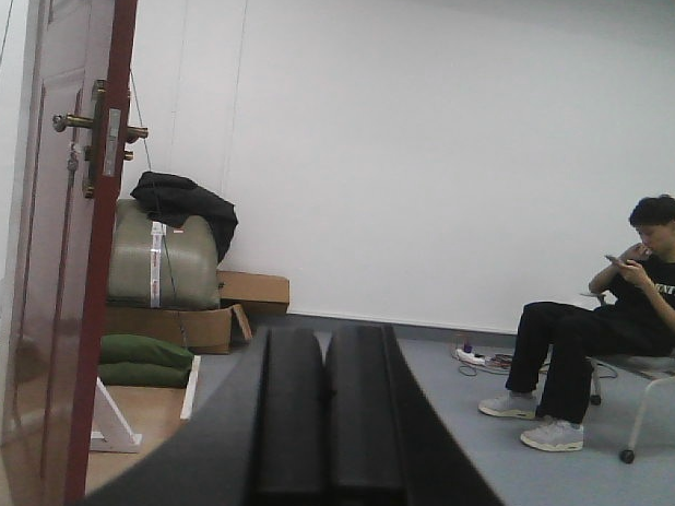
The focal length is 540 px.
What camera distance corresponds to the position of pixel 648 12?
12.333ft

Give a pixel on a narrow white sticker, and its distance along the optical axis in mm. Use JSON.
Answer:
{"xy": [111, 141], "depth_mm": 964}

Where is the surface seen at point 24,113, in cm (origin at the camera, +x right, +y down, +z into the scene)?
(-99.6, -44.6, 169.1)

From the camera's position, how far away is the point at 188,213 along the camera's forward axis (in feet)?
10.282

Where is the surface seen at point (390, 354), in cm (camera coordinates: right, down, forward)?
(0.9, 1.8, 9.7)

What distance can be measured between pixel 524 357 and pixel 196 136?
228.4cm

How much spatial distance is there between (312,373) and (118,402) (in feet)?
7.962

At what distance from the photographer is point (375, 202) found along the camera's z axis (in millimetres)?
3625

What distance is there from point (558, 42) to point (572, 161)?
0.820 m

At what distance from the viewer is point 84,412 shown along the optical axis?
3.457 feet

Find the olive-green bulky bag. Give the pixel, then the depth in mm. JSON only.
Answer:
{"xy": [186, 267], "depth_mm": 2907}

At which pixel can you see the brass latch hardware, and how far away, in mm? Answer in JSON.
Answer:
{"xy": [95, 124], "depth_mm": 980}

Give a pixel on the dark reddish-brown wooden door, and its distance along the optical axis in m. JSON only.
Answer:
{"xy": [43, 317], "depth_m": 1.325}

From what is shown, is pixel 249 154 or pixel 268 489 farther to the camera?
pixel 249 154

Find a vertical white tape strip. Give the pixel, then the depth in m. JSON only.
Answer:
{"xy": [155, 274], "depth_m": 2.848}

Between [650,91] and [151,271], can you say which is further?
[650,91]

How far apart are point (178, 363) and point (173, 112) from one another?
163.8 cm

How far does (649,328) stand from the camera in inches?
101.95

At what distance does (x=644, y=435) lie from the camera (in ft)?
9.094

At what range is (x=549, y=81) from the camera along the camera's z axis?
3.710 meters

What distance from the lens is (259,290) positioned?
3272mm
